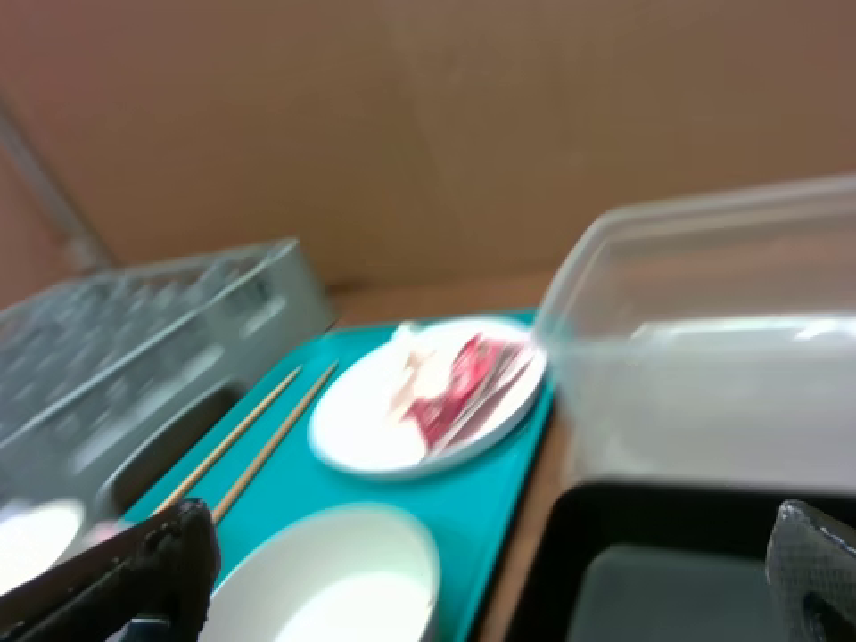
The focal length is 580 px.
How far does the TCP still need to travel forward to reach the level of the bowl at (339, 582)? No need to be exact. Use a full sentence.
Along where the gripper points, the separation between its tips and the bowl at (339, 582) is 15 cm.
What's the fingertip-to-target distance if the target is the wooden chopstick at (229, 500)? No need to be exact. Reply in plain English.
Straight-line range from the fingertips to the wooden chopstick at (229, 500): 39 cm.
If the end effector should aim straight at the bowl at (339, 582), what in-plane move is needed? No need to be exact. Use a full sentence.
The in-plane displacement between the gripper axis and the bowl at (339, 582) amounts to 8 cm left and 19 cm down.
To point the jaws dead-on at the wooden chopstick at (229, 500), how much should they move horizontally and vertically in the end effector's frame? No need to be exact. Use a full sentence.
The alignment correction needed for the wooden chopstick at (229, 500) in the gripper's own frame is 19 cm left and 22 cm down.
